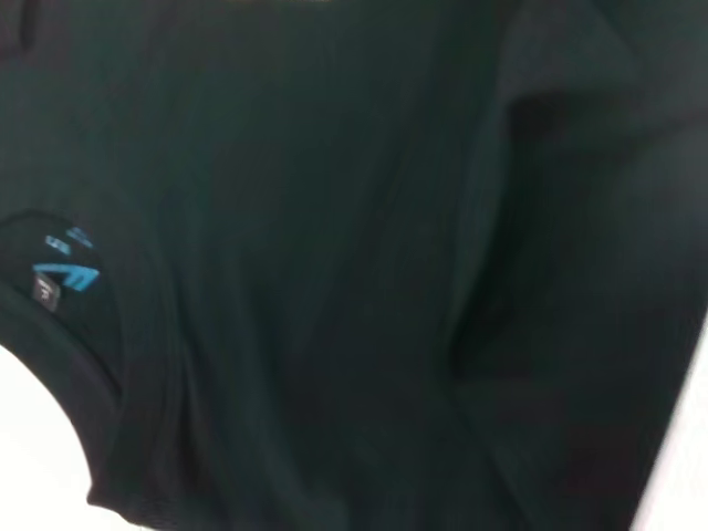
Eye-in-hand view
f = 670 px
What's the range from the camera to the spot at pixel 430,366? Tell me briefly.
Close to 22.1 centimetres.
Range to the spot at pixel 99,258? Tell me briefly.
Approximately 29.4 centimetres.
Tell me the distance from the viewpoint to the spot at pixel 563,127. Tell me briefly.
Close to 21.3 centimetres.
how far is the spot at pixel 83,142 from the spot at pixel 430,366 in real life
Tell me briefly.
Around 19.6 centimetres.
Camera distance of the spot at pixel 321,301? Tell me briefly.
About 24.3 centimetres.
Looking at this photo, would you say the spot at pixel 83,142 is nearer to the camera than the spot at pixel 414,448?
Nope
The spot at pixel 93,233 is how far from the camera? Tell me briefly.
29.7 centimetres from the camera.
